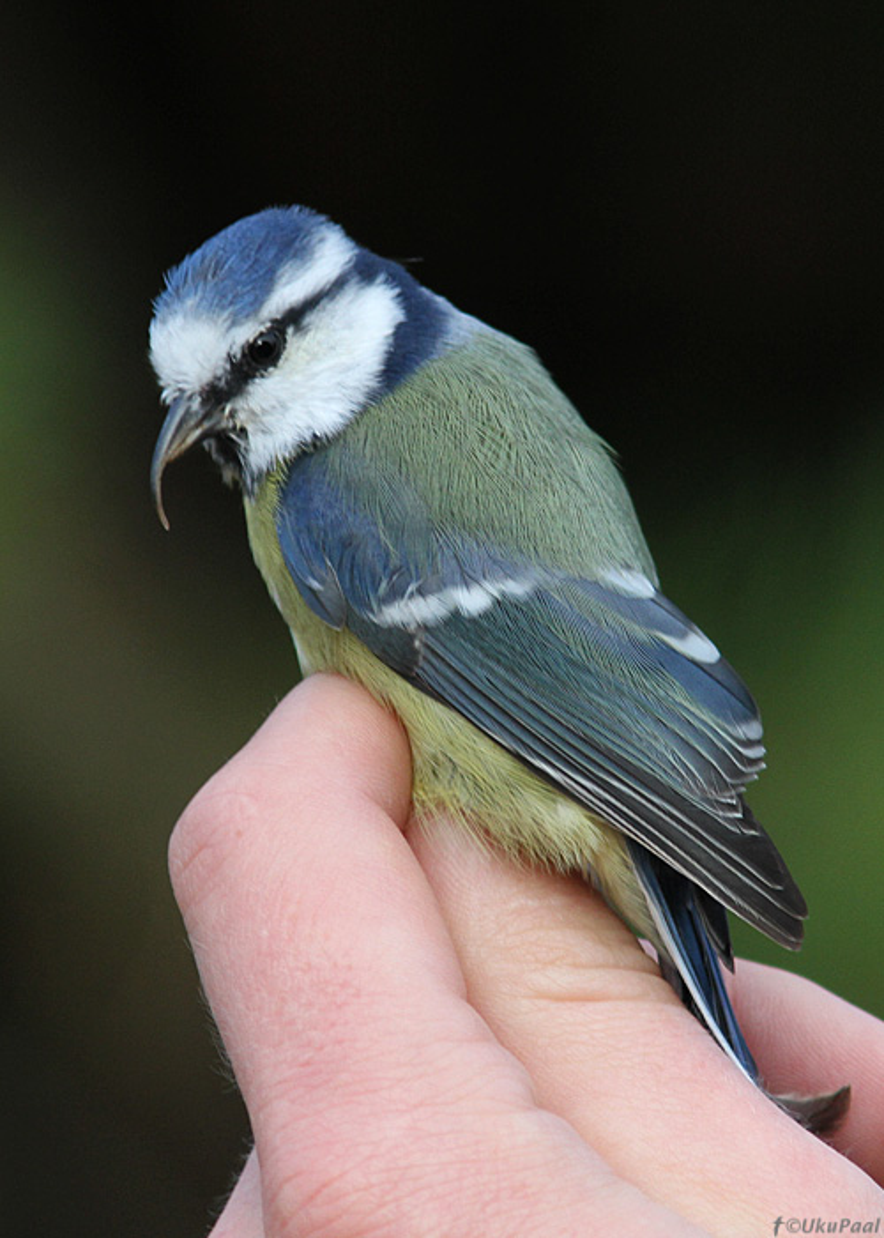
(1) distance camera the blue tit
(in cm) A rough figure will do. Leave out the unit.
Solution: 17
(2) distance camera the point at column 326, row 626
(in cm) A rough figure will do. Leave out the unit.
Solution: 18
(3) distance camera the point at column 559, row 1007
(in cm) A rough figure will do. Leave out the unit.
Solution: 15
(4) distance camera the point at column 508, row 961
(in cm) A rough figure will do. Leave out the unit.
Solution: 16
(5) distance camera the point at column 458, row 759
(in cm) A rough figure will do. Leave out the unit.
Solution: 17
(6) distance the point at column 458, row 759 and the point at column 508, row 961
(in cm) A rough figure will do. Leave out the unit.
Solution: 2
